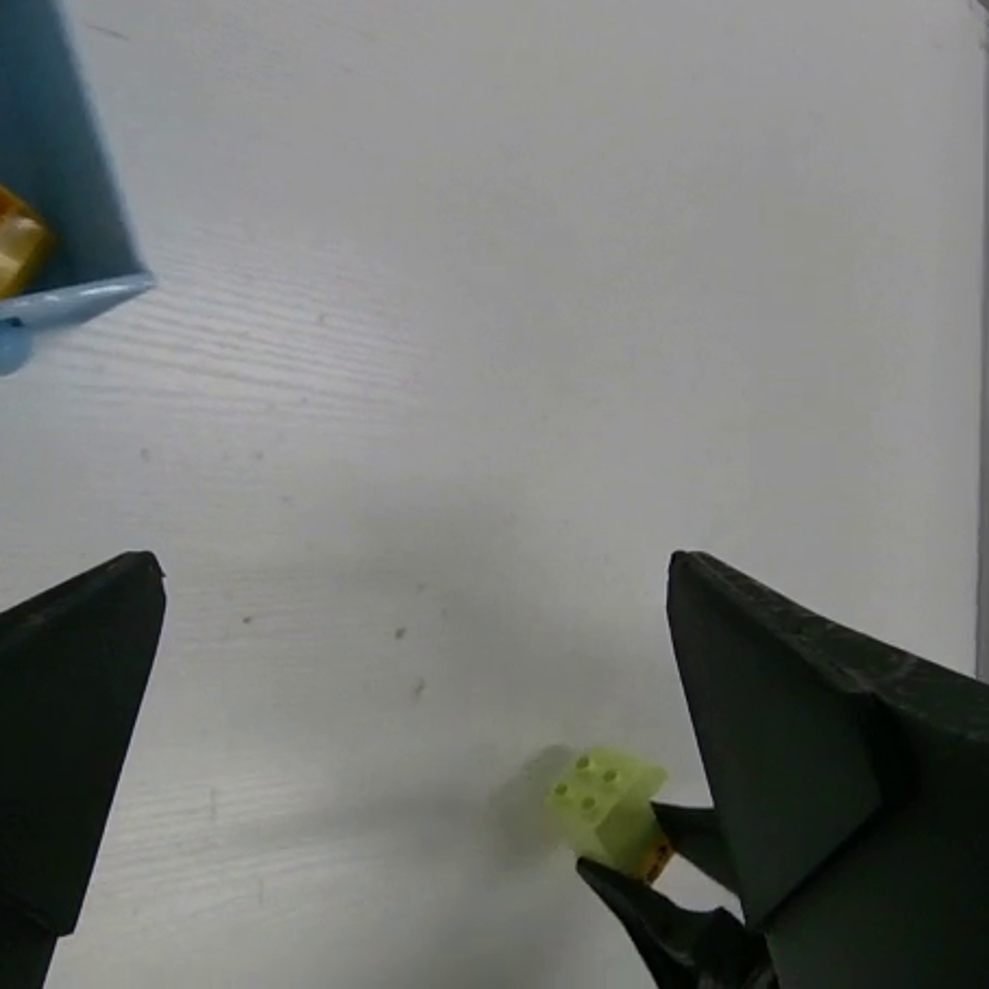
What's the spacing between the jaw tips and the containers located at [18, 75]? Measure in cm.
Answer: 21.6
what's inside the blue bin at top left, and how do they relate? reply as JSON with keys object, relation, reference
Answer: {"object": "yellow-orange item", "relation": "in", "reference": "blue bin"}
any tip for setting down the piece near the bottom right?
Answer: Lower it gently, then release.
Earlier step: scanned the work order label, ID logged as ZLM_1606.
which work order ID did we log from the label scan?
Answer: The logged work order ID was ZLM_1606.
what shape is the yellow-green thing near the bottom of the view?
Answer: It's roughly a cube, with small round dots on its top face.
